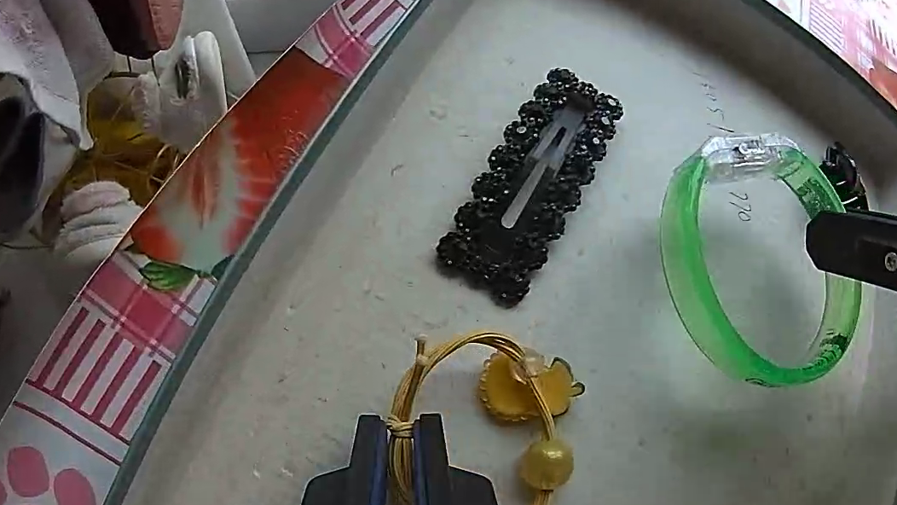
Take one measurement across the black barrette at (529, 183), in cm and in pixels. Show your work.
True size ≈ 2.9 cm
Opposite edges: (488, 159), (574, 209)
Size in the image = √((574 − 488)² + (209 − 159)²) = 99 px
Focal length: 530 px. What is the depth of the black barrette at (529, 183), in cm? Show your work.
Distance from the camera = focal length × true size / size in the image = 530 × 2.9 / 99 = 15.5 cm
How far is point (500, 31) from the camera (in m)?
0.175
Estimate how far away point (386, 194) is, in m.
0.154
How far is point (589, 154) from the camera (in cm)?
15.0
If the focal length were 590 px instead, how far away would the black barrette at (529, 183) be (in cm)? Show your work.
Distance from the camera = focal length × true size / size in the image = 590 × 2.9 / 99 = 17.3 cm
